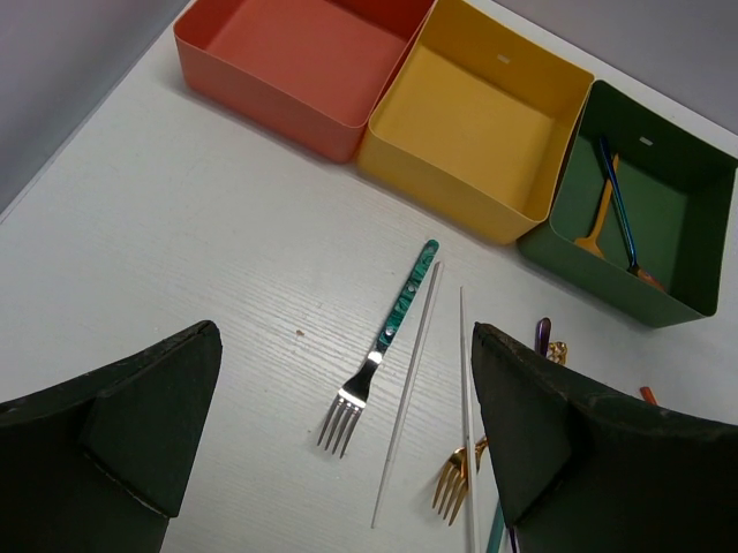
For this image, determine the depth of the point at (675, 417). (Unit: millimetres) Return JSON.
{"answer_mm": 72}

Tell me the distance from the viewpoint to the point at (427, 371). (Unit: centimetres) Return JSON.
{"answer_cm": 39.5}

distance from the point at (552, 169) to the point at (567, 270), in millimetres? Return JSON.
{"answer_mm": 100}

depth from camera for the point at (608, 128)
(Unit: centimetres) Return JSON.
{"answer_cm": 50.6}

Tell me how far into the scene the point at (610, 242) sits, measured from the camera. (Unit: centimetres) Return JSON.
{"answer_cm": 48.5}

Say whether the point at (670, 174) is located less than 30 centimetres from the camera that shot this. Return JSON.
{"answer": false}

